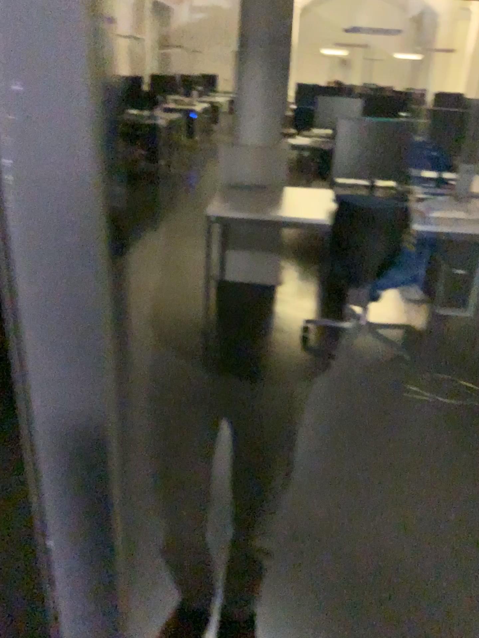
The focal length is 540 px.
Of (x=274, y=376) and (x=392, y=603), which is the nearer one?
(x=274, y=376)

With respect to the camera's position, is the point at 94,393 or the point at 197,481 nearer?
the point at 94,393

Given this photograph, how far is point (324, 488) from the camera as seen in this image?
204 cm

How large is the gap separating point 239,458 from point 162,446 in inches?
16.2

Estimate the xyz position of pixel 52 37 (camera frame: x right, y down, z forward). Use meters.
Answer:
(-0.11, -0.16, 0.32)

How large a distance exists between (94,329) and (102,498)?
0.15m

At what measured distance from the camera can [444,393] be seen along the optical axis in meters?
2.71

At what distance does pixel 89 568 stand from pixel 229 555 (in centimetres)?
134

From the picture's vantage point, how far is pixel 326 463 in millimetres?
2174

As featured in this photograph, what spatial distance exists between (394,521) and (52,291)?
6.04ft

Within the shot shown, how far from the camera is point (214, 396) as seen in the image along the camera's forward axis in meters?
1.07

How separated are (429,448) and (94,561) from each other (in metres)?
2.09

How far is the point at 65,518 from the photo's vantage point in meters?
0.43

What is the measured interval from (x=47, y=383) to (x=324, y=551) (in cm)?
162

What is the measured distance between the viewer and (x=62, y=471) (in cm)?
42

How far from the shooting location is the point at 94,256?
408mm

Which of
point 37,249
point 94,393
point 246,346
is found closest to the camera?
point 37,249

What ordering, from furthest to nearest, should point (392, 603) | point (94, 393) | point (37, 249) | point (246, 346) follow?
point (392, 603)
point (246, 346)
point (94, 393)
point (37, 249)

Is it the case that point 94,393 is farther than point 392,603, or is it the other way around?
point 392,603

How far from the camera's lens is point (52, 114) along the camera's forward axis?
33cm

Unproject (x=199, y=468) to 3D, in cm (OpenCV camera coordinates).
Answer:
(-10, 41, 140)

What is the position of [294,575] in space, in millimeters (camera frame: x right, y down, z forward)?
(174, 822, 1673)

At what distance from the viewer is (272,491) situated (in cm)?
114
